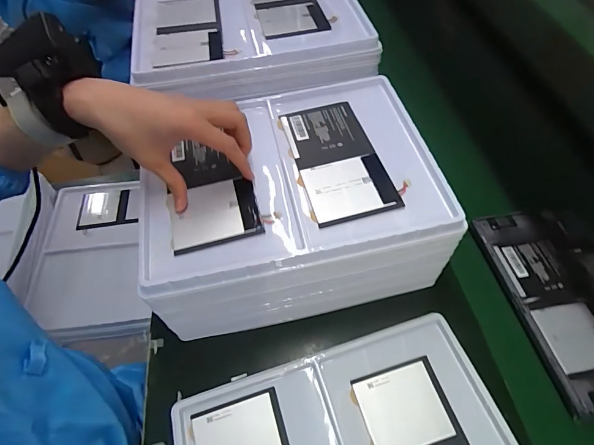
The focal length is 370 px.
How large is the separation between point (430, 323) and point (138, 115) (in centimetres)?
38.3

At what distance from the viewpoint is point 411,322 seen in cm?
43.7

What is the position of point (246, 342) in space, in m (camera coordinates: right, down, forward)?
(-0.060, 0.144, 0.440)

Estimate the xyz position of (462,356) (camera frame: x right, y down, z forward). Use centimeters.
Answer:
(18.7, 15.1, 41.6)

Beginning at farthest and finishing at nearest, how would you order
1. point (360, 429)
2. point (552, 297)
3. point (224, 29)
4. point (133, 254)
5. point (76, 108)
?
point (133, 254) → point (224, 29) → point (552, 297) → point (360, 429) → point (76, 108)

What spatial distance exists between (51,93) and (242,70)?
0.23 metres

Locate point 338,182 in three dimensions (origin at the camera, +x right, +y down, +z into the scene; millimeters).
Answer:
(45, -43, 398)

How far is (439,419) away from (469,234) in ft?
0.80

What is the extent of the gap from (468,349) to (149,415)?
1.194 ft

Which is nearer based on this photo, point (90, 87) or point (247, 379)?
point (90, 87)

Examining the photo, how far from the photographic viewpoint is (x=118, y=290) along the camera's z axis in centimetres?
64.9

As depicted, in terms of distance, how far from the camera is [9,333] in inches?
10.97

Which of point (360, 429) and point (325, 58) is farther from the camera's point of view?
point (325, 58)

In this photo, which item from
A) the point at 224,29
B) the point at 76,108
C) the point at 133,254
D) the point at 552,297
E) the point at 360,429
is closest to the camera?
the point at 76,108

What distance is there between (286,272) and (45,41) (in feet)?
0.93

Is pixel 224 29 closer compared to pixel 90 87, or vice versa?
pixel 90 87

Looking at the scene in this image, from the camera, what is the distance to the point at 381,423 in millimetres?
381

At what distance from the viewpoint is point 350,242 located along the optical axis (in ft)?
1.16

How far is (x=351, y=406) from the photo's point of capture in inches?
15.38

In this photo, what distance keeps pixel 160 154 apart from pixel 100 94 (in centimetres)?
7.0

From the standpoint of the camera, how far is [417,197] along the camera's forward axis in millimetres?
386

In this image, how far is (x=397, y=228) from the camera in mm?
359

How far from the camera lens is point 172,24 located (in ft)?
1.72
